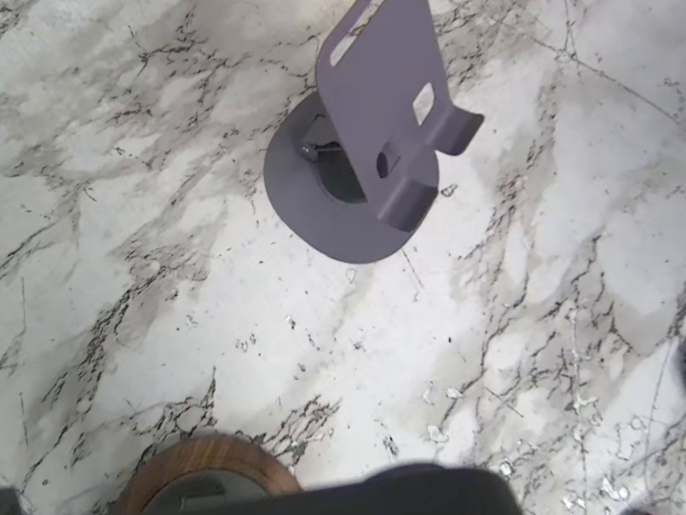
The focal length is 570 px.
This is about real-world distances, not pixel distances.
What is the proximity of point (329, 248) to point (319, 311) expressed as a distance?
28 mm

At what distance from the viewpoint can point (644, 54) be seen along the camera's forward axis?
0.325 m

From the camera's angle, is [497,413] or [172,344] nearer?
[172,344]

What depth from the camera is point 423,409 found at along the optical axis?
0.898ft

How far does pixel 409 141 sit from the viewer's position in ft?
0.745

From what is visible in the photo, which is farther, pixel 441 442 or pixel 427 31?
pixel 441 442

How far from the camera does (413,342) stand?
27.7cm

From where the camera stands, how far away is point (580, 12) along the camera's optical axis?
1.055 feet

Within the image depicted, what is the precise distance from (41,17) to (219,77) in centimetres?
9.7

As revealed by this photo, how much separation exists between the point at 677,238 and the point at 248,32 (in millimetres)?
228

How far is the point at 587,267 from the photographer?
301 mm

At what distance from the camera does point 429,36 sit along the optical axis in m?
0.213

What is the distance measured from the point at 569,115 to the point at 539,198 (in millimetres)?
45

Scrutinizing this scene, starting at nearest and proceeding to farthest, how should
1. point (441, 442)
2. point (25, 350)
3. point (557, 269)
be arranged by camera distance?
point (25, 350) → point (441, 442) → point (557, 269)

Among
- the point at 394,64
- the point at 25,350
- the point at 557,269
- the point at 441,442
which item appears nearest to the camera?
the point at 394,64

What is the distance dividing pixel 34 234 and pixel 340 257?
0.144 metres

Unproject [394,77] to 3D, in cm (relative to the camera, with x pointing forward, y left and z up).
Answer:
(20.6, -1.7, 6.0)

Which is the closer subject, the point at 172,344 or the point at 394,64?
the point at 394,64

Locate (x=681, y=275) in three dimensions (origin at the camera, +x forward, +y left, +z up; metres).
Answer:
(0.310, -0.154, -0.005)

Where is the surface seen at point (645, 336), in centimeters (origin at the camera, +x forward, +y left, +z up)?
(30.2, -13.4, -3.1)

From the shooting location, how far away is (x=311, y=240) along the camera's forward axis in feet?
0.896

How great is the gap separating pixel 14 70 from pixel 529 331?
0.898 ft

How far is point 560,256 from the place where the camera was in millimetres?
299
